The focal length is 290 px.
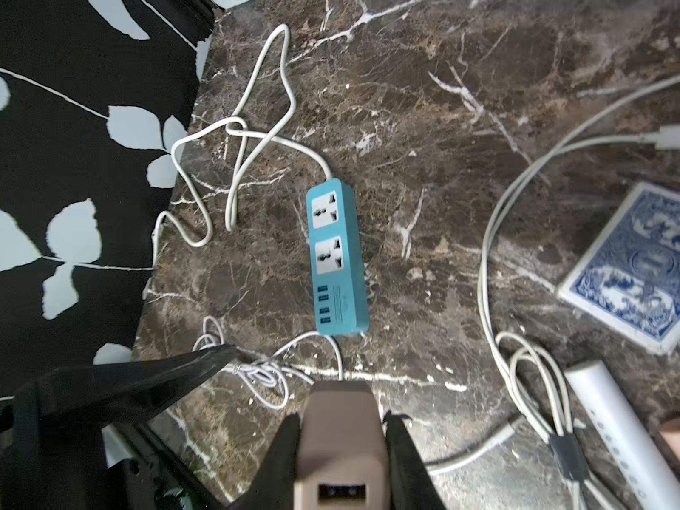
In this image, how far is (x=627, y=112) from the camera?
225mm

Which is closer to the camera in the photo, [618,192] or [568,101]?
[618,192]

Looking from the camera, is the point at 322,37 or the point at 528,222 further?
the point at 322,37

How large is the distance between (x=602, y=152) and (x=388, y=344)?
23.5cm

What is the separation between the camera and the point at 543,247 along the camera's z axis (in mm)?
238

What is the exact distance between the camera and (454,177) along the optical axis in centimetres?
28.4

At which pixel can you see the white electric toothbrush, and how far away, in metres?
(616, 432), 0.183 metres

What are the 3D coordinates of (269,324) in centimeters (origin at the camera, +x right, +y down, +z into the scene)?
(-9.3, 8.6, 37.6)

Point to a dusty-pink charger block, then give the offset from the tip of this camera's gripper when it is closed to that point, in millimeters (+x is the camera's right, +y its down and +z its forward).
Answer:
(340,450), offset (-1, -5, -20)

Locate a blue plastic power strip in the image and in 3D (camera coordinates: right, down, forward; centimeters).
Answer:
(336,256), at (-0.4, 0.2, 30.4)

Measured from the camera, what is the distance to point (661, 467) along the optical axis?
0.172 metres

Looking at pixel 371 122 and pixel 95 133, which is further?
pixel 95 133

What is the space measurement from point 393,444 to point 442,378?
0.687 ft

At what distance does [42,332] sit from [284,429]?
2.021 ft

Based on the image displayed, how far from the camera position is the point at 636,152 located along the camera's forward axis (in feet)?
0.716

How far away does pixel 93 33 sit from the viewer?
1.524 feet

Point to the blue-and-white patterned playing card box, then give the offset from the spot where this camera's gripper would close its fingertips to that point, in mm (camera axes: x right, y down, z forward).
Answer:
(660,264), offset (211, -47, 94)

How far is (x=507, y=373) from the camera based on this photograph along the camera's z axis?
8.85 inches

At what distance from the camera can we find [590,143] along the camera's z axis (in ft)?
0.749

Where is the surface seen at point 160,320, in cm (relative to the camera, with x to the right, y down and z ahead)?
(-31.9, 10.9, 50.4)

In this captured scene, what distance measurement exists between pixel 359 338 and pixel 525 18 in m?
0.333
